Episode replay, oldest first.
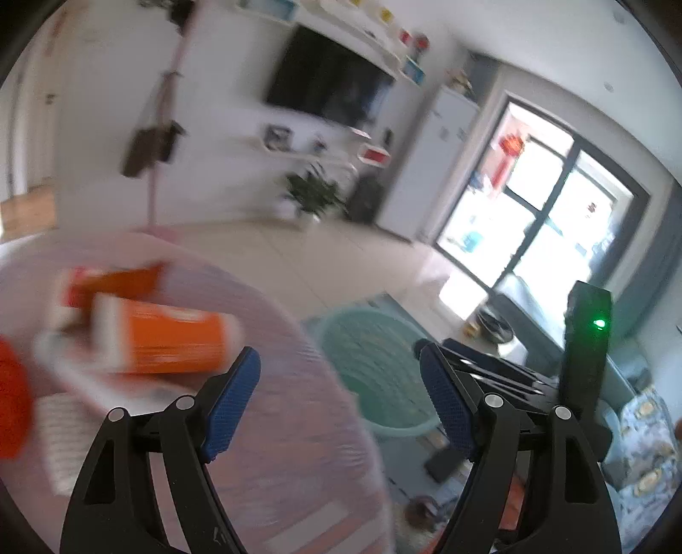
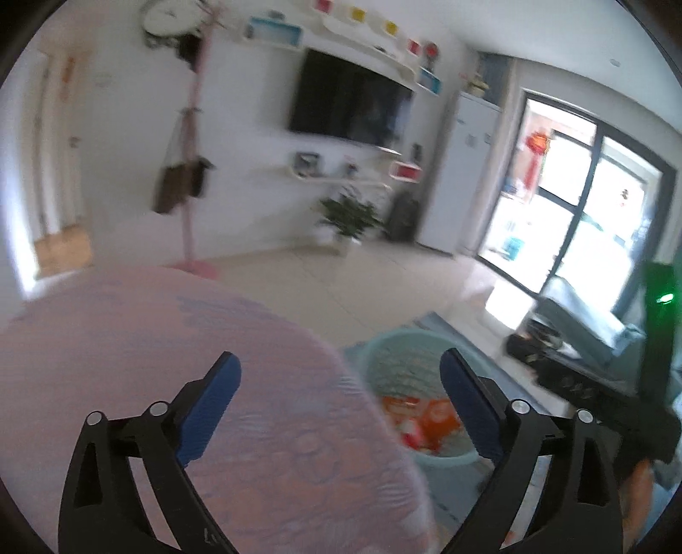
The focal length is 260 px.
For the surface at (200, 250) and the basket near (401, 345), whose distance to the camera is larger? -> Comparing the basket near (401, 345) and the surface at (200, 250), the more distant object is the surface at (200, 250).
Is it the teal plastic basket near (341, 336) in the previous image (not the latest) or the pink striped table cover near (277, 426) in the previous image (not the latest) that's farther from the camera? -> Seen from the camera, of the teal plastic basket near (341, 336) in the previous image (not the latest) and the pink striped table cover near (277, 426) in the previous image (not the latest) the further one is the teal plastic basket.
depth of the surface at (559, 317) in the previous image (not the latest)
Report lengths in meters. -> The scene depth at the surface at (559, 317) in the previous image (not the latest) is 1.68 m.
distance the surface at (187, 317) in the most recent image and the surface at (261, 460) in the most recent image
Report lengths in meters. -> From the surface at (187, 317) in the most recent image to the surface at (261, 460) in the most recent image it is 0.18 m.
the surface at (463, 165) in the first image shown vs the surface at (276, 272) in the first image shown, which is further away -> Of the two, the surface at (463, 165) in the first image shown and the surface at (276, 272) in the first image shown, the farther is the surface at (463, 165) in the first image shown.
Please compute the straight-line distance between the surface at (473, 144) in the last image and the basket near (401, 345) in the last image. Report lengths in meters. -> The basket near (401, 345) in the last image lies at a distance from the surface at (473, 144) in the last image of about 2.36 m.
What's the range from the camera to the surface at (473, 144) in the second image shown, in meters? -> Along the camera's viewing axis, the surface at (473, 144) in the second image shown is 1.98 m out.
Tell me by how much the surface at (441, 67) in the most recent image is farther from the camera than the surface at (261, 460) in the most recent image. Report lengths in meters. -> The surface at (441, 67) in the most recent image sits deeper in the scene than the surface at (261, 460) in the most recent image, by 1.59 m.
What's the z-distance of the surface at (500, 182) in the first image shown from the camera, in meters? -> The surface at (500, 182) in the first image shown appears at a camera distance of 3.28 m.
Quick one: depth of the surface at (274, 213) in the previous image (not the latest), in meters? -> The distance from the camera to the surface at (274, 213) in the previous image (not the latest) comes out to 2.03 m.
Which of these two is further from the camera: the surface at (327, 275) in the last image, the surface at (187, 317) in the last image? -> As for the surface at (327, 275) in the last image and the surface at (187, 317) in the last image, the farther away is the surface at (327, 275) in the last image.
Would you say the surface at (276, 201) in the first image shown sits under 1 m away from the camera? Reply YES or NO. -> NO
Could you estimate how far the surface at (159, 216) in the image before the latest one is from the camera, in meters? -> The depth of the surface at (159, 216) in the image before the latest one is 1.38 m.
